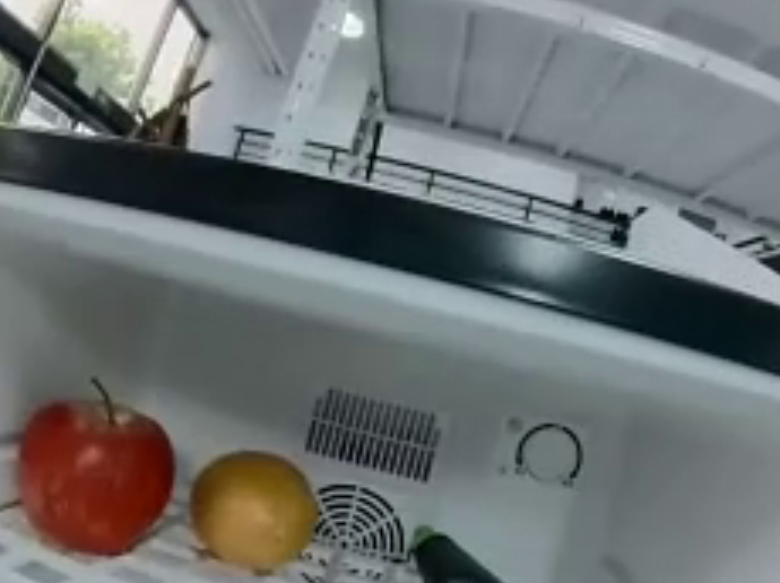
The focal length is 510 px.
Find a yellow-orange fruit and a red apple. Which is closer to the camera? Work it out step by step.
Yellow-orange fruit: at (256, 506), depth ≈ 24.0 cm
Red apple: at (89, 472), depth ≈ 20.8 cm
Depths: 20.8 < 24.0
Answer: red apple
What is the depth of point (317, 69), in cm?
79.2
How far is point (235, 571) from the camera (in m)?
0.253
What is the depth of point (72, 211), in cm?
14.5
